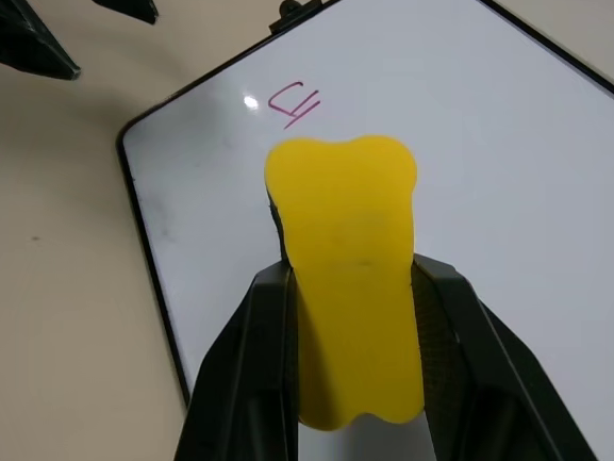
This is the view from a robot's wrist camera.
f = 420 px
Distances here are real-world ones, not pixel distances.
**What distance is there between point (368, 356) and point (504, 365)? Reply in plain English.**
Approximately 1.2 inches.

**What is the true 3D distance from point (476, 363) to point (396, 399)? Reply in plain English.**
Roughly 1.2 inches.

**How much extra depth does point (368, 356) have over point (504, 365)? Reply in plain English.**
Around 1.0 inches, I think.

**How far away does point (476, 363) sit from the point where this was shot? Reply in plain English.**
Around 2.5 inches.

**Give the depth of point (520, 58) relative to the camera. Reply in plain English.**
Approximately 7.2 inches.

**How far is point (520, 58) from point (367, 286)? Reply in plain English.**
My estimate is 5.9 inches.

**Out of point (396, 399) and point (130, 270), which one is the farther away? Reply in plain English.**
Point (130, 270) is more distant.

